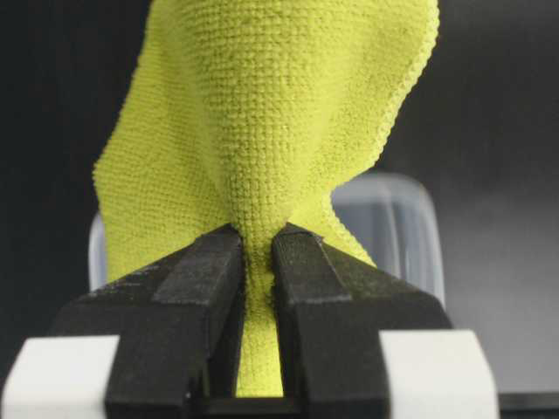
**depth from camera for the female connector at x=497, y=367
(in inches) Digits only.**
female connector not visible

